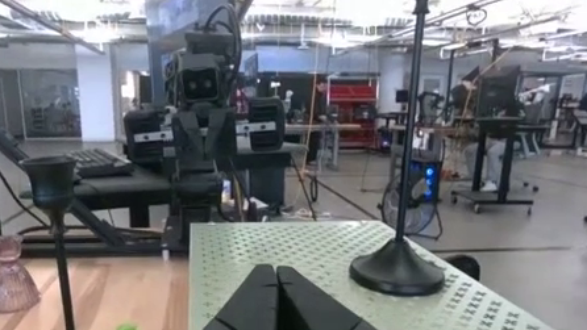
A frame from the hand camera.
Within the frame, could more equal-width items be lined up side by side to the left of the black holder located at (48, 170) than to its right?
no
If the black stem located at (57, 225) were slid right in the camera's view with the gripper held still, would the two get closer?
yes
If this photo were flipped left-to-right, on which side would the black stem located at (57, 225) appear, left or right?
right
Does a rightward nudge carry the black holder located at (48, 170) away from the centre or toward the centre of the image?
toward the centre
